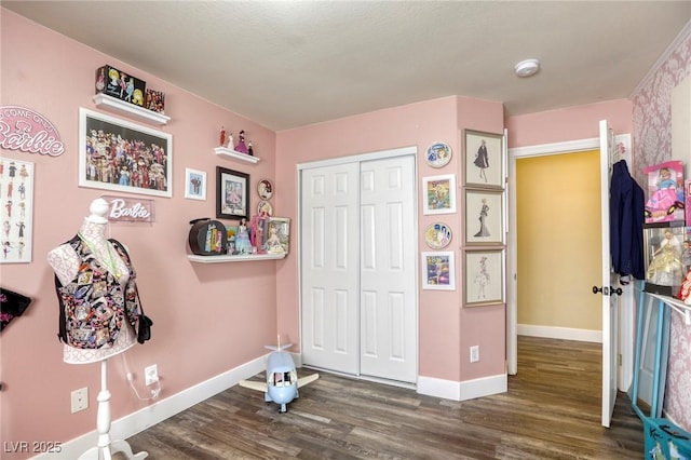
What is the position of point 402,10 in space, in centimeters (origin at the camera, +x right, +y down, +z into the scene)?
(29, -111, 165)

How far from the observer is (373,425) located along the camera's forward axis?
7.40ft

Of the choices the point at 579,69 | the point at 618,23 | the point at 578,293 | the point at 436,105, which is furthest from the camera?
the point at 578,293

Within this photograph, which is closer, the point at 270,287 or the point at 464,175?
the point at 464,175

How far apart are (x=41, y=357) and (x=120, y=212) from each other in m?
0.89

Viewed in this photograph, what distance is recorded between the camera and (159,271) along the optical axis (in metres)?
2.34

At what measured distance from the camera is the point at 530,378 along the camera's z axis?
2.98 meters

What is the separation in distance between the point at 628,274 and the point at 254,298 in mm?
2988

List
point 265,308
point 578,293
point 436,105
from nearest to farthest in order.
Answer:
point 436,105, point 265,308, point 578,293

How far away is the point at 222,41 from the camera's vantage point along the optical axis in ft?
6.27

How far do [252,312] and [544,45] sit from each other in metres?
3.06

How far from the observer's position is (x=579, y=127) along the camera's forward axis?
2.86m

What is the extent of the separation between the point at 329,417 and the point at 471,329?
1.30m

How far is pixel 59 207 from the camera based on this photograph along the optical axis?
1830 millimetres

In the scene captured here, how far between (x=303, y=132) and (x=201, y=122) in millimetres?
1016

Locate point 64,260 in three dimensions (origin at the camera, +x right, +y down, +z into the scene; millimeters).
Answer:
(-1310, 143, 1523)

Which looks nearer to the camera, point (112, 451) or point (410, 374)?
point (112, 451)

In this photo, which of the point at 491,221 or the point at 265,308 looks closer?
the point at 491,221

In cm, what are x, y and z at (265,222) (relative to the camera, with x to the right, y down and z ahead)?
(-78, -7, 316)

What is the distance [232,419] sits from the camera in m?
2.36

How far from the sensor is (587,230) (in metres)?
4.11

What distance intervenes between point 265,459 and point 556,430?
1886mm

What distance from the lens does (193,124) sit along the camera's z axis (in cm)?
262
